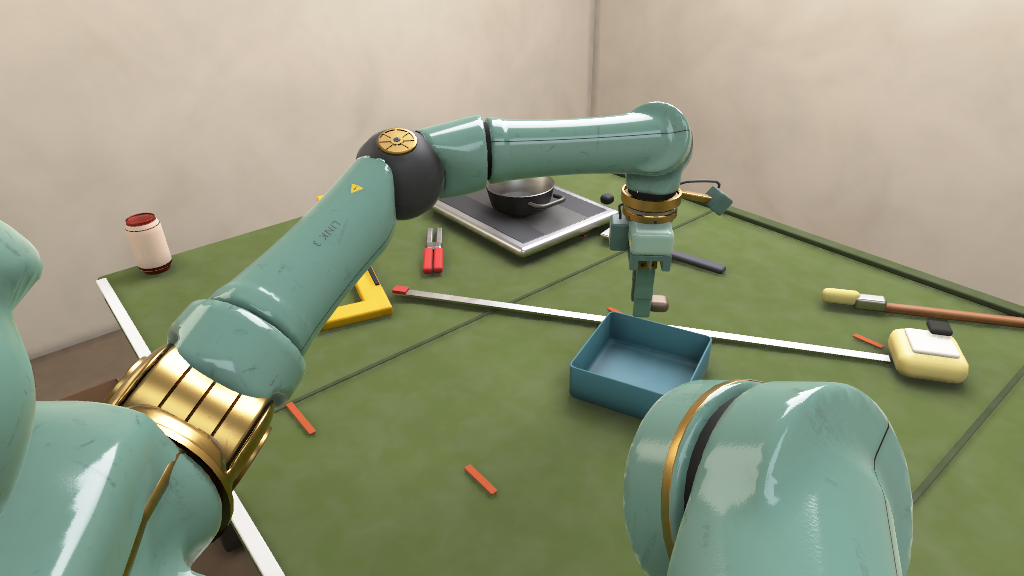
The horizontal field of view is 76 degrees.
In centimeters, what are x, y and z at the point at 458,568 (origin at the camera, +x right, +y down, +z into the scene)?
(-5.7, 29.7, 69.4)

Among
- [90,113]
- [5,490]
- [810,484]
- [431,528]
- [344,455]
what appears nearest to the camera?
[810,484]

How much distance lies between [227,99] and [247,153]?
0.693 ft

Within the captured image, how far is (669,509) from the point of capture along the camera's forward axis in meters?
0.198

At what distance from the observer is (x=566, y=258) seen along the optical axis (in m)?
1.286

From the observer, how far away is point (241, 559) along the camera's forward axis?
1.574 m

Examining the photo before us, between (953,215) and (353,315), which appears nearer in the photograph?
(353,315)

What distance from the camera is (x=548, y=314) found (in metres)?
1.097

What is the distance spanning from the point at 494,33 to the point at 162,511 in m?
2.938

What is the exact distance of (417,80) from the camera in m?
2.855

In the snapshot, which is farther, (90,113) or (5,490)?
(90,113)

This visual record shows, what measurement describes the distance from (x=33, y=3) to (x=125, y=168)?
21.35 inches

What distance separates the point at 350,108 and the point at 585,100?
1.395m

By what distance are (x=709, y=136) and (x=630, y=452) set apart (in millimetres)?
3095

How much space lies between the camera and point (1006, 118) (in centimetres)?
216.9

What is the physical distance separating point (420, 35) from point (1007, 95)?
2.154 m

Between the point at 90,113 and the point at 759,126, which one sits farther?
the point at 759,126

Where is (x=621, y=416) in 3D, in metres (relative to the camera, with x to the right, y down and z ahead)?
(0.149, 0.175, 0.891)

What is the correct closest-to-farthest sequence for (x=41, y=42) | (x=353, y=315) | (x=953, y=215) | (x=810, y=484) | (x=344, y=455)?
(x=810, y=484) < (x=344, y=455) < (x=353, y=315) < (x=41, y=42) < (x=953, y=215)

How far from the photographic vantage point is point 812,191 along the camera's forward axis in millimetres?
2780

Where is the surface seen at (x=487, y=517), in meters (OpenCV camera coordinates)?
(-0.028, 0.263, 0.750)

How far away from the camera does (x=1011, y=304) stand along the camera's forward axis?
108.6 cm

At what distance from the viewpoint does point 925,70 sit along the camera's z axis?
2303mm
